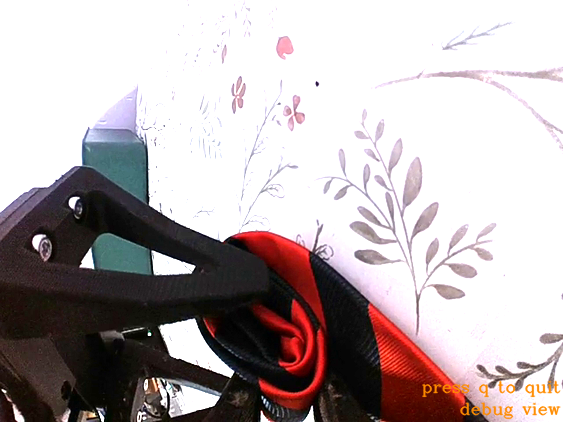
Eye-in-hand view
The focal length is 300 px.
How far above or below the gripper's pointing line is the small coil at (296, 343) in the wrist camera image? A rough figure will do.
up by 2 cm

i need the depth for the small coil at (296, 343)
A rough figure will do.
8 cm

